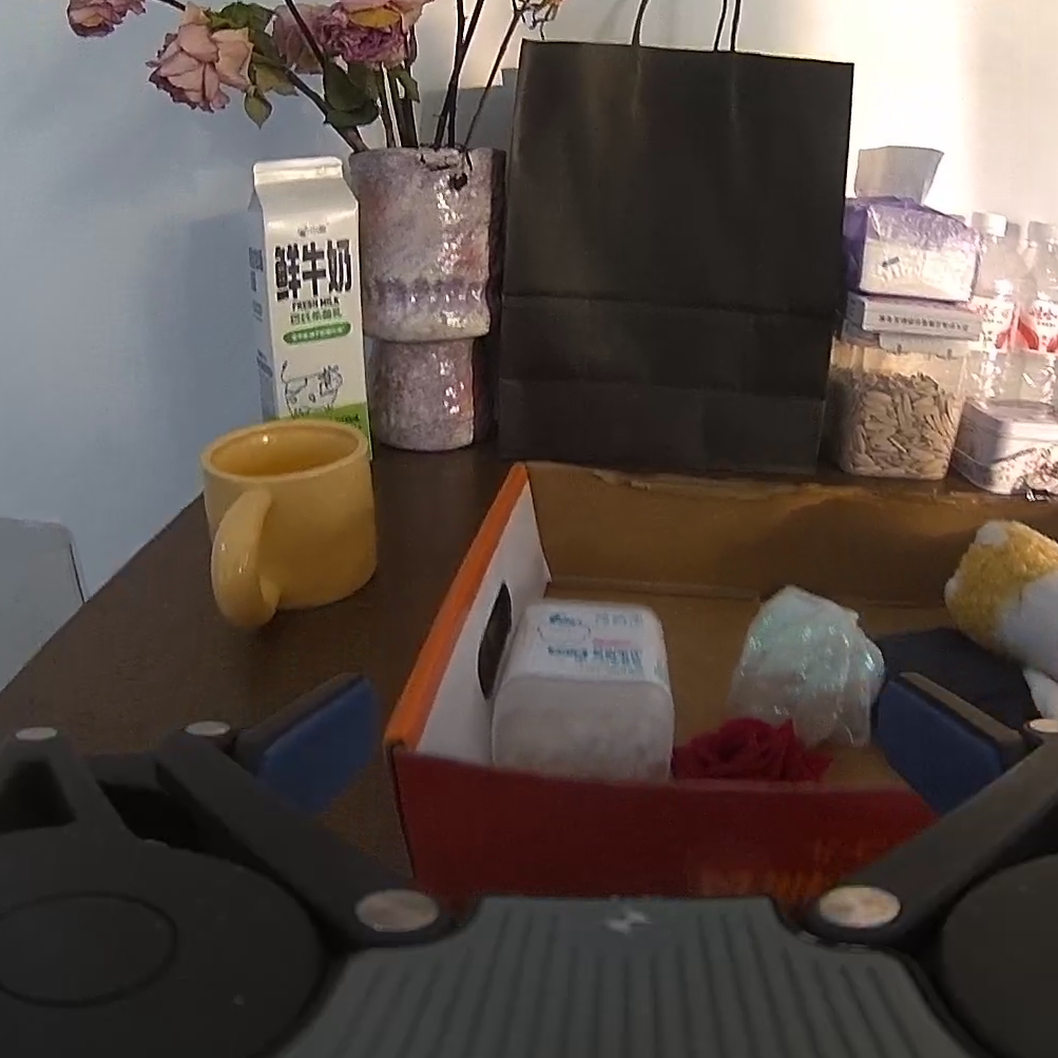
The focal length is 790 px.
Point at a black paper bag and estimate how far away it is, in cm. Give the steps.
Location: (673, 185)
Edge pixels: (506, 235), (840, 250)
Size in the image = sqrt((840 - 506)**2 + (250 - 235)**2) = 334 px
Physical size ~ 24.8 cm
Depth = focal length * physical size / size in the image = 790 * 24.8 / 334 = 58.7 cm
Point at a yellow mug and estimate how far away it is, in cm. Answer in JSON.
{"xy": [286, 489], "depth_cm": 35.9}
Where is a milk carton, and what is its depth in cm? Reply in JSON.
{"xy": [304, 266], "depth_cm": 50.3}
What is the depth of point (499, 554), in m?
0.331
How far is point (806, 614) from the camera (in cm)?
29.9
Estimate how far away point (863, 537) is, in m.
0.409
